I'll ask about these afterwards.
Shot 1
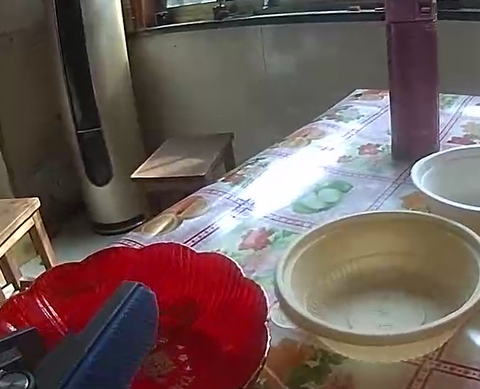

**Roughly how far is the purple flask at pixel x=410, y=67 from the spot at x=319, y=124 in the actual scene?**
They're about 21.8 cm apart.

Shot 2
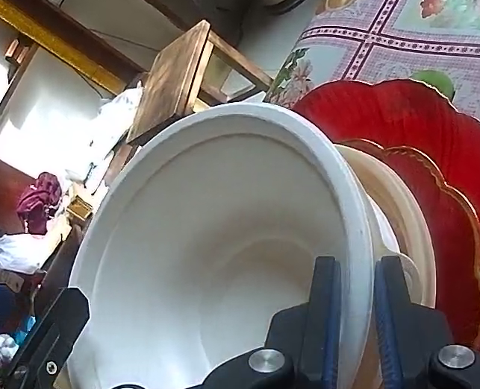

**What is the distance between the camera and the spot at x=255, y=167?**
17.6 cm from the camera.

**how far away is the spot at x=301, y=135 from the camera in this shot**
That's 14.1 cm.

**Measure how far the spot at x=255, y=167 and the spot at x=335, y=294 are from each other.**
roughly 8.5 cm

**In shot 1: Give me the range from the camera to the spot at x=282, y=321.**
About 32.5 cm.

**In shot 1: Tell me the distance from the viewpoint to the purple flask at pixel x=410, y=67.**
49.4 cm or so.

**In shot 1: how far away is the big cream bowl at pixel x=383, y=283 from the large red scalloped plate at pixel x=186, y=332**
Roughly 15.4 cm.

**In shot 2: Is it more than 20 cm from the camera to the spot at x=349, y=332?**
Nope.

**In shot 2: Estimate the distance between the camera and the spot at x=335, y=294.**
The spot at x=335, y=294 sits about 9.9 cm away.

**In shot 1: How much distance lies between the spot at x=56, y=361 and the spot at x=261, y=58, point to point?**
Around 173.2 cm.

